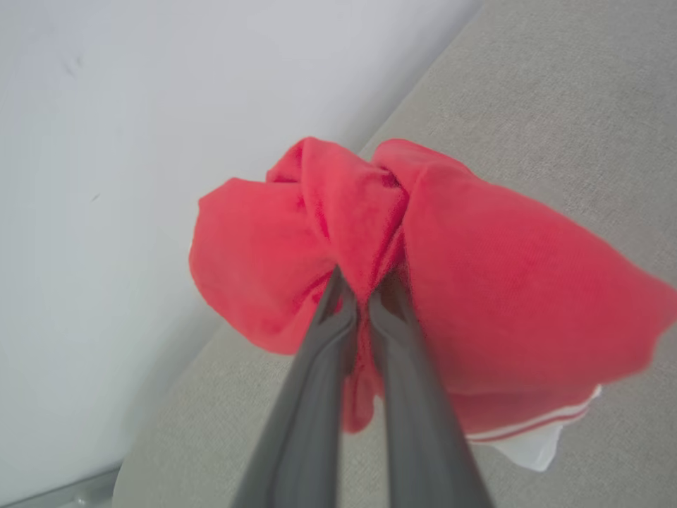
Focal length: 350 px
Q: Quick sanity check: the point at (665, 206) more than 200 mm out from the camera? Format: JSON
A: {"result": true}
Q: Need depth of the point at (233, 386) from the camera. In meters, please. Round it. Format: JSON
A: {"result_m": 0.44}
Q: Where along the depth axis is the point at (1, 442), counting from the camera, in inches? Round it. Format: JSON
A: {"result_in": 20}
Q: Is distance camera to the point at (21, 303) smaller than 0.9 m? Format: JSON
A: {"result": true}
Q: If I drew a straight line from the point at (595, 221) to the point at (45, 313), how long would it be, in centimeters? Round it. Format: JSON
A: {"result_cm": 64}
